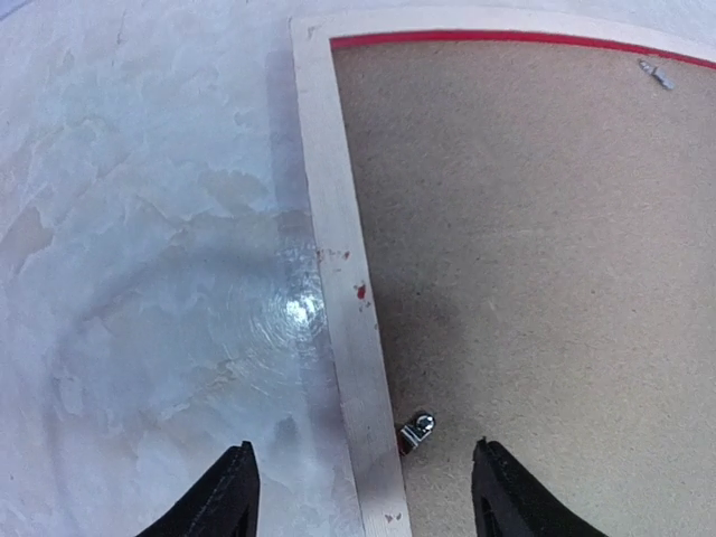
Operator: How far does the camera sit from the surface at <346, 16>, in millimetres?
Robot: 154 millimetres.
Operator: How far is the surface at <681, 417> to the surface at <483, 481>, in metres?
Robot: 0.118 metres.
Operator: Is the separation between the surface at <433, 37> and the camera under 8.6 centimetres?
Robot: No.
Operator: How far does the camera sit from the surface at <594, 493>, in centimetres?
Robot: 12.1 centimetres.
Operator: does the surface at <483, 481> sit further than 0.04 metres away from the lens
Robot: Yes.
